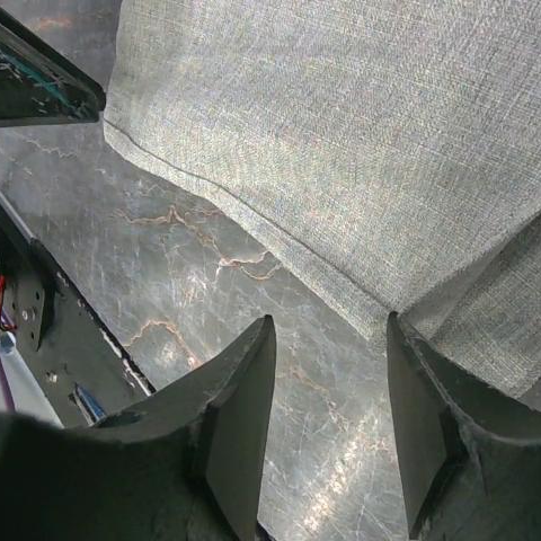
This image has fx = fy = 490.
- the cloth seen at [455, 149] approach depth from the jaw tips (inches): 2
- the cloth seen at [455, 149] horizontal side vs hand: right
